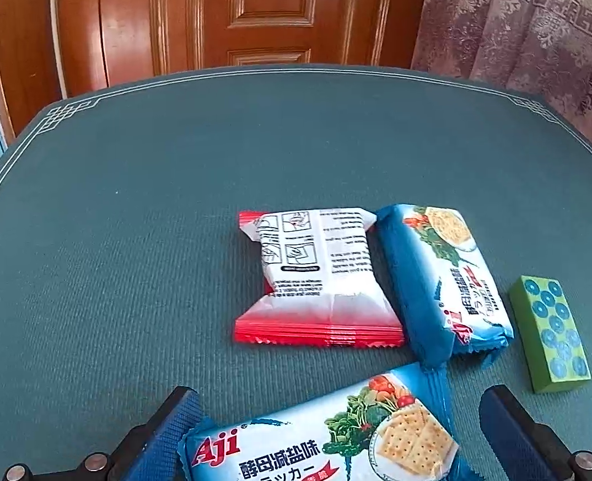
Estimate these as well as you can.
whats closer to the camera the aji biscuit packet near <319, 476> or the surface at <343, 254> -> aji biscuit packet near <319, 476>
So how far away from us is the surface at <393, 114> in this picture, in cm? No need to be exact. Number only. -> 30
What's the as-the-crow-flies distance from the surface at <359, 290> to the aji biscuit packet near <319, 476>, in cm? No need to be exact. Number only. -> 7
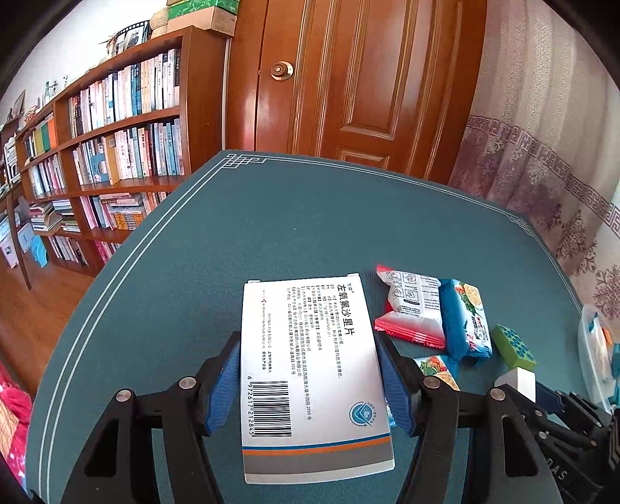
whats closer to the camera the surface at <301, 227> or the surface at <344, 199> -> surface at <301, 227>
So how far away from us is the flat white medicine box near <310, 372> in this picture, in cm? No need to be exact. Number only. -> 10
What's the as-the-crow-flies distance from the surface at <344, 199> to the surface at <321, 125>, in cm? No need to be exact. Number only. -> 53
